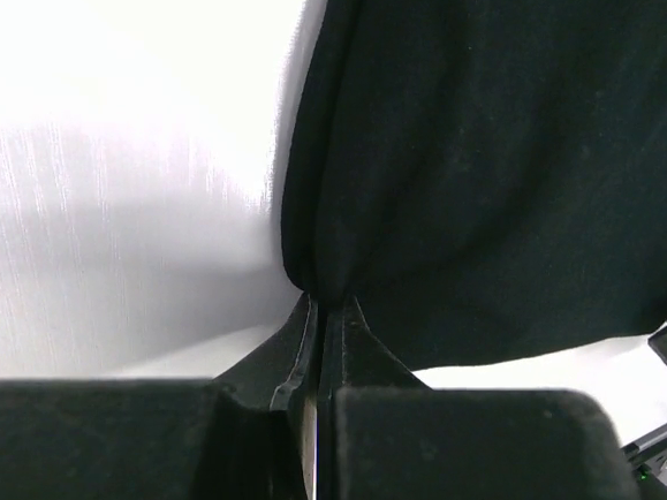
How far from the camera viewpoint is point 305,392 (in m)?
0.079

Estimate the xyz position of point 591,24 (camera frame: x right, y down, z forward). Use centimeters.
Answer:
(8.2, -7.2, 13.9)

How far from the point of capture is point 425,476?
3.0cm

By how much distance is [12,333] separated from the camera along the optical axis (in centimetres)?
11.2

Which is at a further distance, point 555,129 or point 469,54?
point 555,129

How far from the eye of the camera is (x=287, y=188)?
0.123 metres

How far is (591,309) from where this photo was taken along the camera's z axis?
221mm

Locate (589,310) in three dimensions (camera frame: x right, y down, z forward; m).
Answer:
(0.128, 0.030, 0.220)

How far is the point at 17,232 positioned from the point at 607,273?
0.231 m

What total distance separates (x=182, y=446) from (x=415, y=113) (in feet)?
0.369

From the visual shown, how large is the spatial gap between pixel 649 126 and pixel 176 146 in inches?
7.01

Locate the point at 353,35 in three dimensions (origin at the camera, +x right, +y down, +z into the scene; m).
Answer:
(0.005, -0.053, 0.111)

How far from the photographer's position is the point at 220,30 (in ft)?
0.331

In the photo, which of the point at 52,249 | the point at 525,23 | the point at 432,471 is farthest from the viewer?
the point at 525,23

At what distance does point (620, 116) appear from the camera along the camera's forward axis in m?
0.162

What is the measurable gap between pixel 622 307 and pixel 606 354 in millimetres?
71

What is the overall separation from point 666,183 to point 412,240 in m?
0.140

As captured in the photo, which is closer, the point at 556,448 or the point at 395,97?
the point at 556,448

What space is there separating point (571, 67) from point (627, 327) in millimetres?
170

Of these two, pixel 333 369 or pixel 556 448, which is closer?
pixel 556 448

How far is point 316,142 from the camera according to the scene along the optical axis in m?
0.120

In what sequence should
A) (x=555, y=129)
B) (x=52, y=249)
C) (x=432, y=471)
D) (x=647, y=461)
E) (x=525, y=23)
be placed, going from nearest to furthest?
1. (x=432, y=471)
2. (x=52, y=249)
3. (x=525, y=23)
4. (x=555, y=129)
5. (x=647, y=461)

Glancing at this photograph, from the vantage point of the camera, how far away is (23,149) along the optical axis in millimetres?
95
